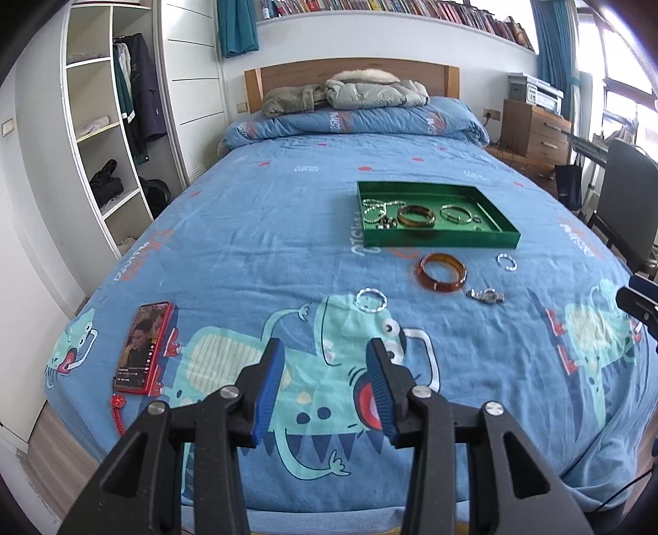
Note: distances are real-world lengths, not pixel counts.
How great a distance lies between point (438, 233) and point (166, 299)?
0.459 m

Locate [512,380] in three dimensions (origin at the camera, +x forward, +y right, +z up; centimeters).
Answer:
(21.1, 21.2, -11.7)

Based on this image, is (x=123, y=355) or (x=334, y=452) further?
(x=123, y=355)

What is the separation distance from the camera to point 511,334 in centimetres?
25.2

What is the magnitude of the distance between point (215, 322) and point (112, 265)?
2.845 feet

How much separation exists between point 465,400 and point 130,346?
452mm

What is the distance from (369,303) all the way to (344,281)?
0.052m

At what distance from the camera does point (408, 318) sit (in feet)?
0.971

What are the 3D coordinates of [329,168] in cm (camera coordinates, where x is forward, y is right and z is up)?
(72.9, 1.1, 33.7)

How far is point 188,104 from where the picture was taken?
1.097 meters

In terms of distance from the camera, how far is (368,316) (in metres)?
0.304

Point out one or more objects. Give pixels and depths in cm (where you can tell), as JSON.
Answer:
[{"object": "silver watch", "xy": [485, 295], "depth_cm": 30.2}, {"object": "green tray", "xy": [493, 238], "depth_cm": 36.6}, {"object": "chair", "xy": [629, 205]}, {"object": "amber bangle", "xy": [442, 272]}, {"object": "red phone", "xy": [142, 350], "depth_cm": 28.7}]

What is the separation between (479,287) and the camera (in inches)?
12.49

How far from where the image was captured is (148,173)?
119.3 cm

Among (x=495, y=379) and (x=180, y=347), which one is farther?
(x=180, y=347)

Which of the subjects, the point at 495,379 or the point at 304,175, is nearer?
the point at 495,379

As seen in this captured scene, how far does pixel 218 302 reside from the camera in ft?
1.127

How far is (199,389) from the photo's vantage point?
0.248 meters
